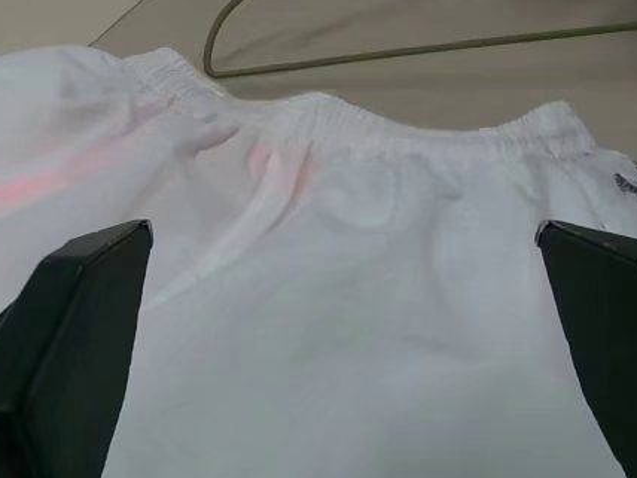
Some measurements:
how far the spot at (499, 326) from the spot at (21, 326)
In mm, please. Reply in plain English. -> Around 169 mm, point to point.
how far the spot at (338, 45) from the spot at (362, 298)
In mm, please. Reply in plain English. -> Around 187 mm, point to point.
how far the spot at (353, 61) from the spot at (566, 173)
In mm, please. Reply in plain English. -> Around 138 mm, point to point.
